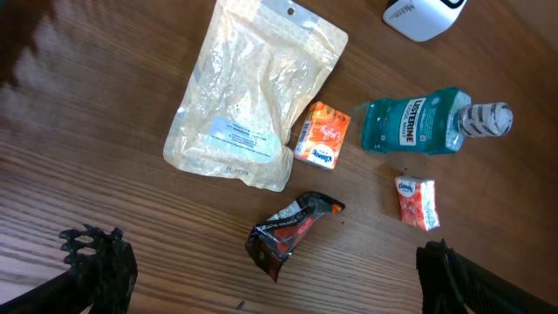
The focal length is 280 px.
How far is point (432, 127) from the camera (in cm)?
30.2
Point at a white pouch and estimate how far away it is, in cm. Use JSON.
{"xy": [272, 48], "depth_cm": 31.9}
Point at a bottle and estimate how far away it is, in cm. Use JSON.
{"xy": [425, 125], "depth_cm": 31.0}
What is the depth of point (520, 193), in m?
0.566
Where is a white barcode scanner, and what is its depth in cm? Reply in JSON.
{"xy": [421, 17], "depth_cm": 38.6}
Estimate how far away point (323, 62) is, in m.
0.349
